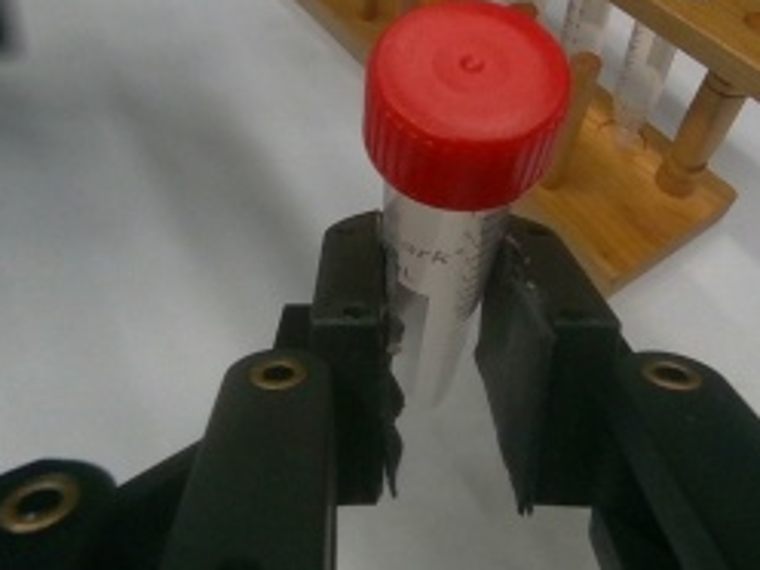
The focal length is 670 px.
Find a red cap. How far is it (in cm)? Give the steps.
Position in the image: (467, 68)
Edges: (467, 1), (467, 209)
Size in the image = 209 - 1 = 208 px
True size ≈ 1.9 cm
Depth = focal length · true size / size in the image = 670 · 1.9 / 208 = 6.1 cm
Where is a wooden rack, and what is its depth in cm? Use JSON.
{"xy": [629, 200], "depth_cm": 24.4}
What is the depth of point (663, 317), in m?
0.23
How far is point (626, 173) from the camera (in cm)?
25.2
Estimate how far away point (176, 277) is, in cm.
24.0
